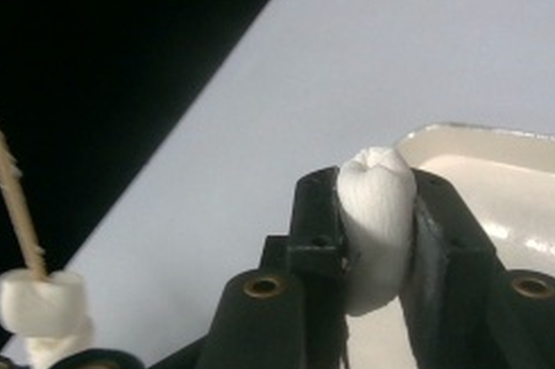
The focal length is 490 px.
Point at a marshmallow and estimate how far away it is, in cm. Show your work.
Pixel: (377, 179)
Edges: (373, 148), (385, 301)
Size in the image = √((385 − 373)² + (301 − 148)²) = 153 px
Physical size ≈ 3.0 cm
Distance = focal length × physical size ÷ size in the image = 490 × 3.0 ÷ 153 = 9.6 cm
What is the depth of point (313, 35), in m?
0.431
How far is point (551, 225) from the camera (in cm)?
20.6
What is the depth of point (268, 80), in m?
0.434
